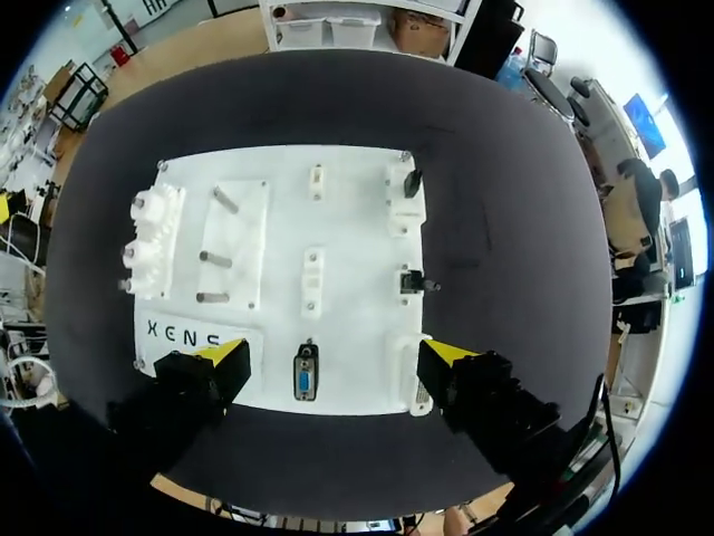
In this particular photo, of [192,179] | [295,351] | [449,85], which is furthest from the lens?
[449,85]

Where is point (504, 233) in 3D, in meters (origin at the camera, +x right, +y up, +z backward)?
(0.179, 0.030, -0.219)

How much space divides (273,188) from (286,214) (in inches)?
1.21

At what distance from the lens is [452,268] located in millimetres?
210

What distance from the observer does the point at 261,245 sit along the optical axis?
19.5 centimetres

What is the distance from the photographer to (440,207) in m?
0.219

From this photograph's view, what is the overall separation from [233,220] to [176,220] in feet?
0.233

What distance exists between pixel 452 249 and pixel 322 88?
0.247 metres

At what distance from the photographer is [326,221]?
0.668 feet

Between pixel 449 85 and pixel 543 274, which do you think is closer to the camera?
pixel 543 274

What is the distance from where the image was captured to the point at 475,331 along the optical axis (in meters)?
0.202

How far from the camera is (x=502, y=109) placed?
254 mm

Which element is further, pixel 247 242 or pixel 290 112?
pixel 290 112

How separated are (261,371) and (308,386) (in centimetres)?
6.5

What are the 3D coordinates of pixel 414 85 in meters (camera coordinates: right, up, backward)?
(0.097, 0.242, -0.249)

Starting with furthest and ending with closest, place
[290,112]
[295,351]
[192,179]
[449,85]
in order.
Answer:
[449,85]
[290,112]
[192,179]
[295,351]

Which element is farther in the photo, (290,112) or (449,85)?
(449,85)

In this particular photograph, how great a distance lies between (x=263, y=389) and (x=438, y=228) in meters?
0.221

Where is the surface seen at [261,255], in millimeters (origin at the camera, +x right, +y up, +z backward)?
(-71, 5, -194)

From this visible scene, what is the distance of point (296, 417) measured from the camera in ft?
0.593

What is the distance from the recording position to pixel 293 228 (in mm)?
201

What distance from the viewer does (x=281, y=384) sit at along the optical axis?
0.591 ft

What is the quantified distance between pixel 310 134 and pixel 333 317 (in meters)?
0.188
